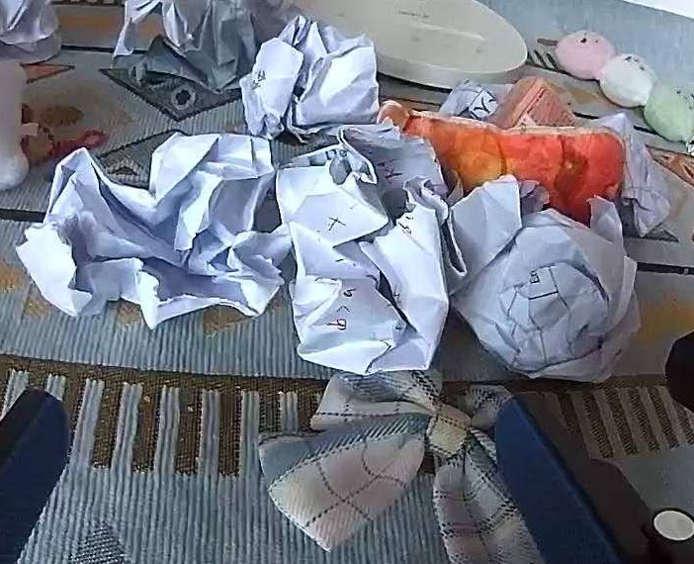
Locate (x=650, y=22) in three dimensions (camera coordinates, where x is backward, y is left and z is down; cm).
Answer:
(-45.6, -27.6, -22.0)

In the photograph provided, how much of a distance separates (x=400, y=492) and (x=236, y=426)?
46mm

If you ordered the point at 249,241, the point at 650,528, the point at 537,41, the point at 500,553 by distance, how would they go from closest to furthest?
the point at 650,528, the point at 500,553, the point at 249,241, the point at 537,41

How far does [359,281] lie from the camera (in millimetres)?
152

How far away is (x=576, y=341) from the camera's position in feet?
0.553

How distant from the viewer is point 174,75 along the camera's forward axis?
0.861ft

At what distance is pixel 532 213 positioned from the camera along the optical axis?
0.538 ft

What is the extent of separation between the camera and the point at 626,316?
16.9 cm

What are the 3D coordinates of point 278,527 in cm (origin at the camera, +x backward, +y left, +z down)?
(-13.7, 1.5, 5.9)

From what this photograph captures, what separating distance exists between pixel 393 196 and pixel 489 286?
3.9 centimetres

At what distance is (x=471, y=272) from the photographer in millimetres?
165

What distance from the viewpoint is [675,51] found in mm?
457

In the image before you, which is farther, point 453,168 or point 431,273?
point 453,168

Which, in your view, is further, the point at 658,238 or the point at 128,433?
the point at 658,238

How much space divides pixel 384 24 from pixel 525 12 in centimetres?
17.6

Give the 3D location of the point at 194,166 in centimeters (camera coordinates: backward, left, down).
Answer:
(-14.7, 3.8, -2.9)

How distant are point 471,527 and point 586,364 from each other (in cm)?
6.6

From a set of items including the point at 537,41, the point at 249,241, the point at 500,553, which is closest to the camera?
the point at 500,553

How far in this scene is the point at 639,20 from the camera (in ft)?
1.488

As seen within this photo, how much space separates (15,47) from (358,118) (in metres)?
0.161

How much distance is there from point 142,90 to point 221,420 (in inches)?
6.47

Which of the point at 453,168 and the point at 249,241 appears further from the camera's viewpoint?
the point at 453,168

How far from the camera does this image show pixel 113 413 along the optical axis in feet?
0.476
